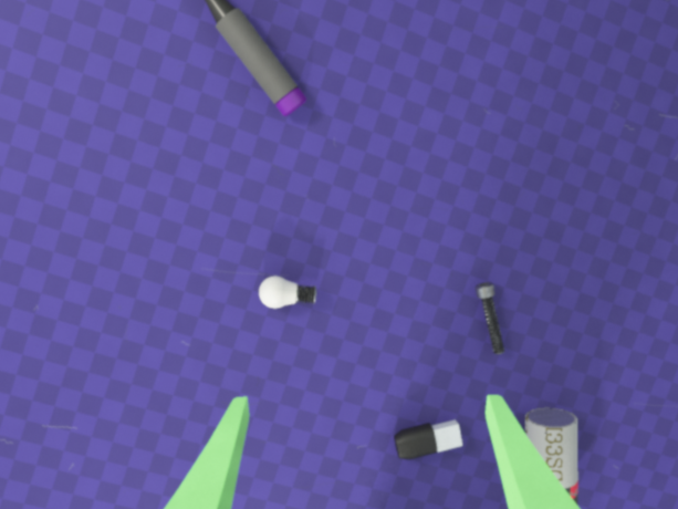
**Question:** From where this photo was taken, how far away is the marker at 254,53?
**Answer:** 352 millimetres

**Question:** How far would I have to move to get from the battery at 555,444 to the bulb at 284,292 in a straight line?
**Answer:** 199 millimetres

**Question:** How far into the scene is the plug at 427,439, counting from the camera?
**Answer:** 398 millimetres

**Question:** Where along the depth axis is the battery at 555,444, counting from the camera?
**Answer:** 391 millimetres

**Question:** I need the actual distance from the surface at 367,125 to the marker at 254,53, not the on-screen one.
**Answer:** 80 millimetres

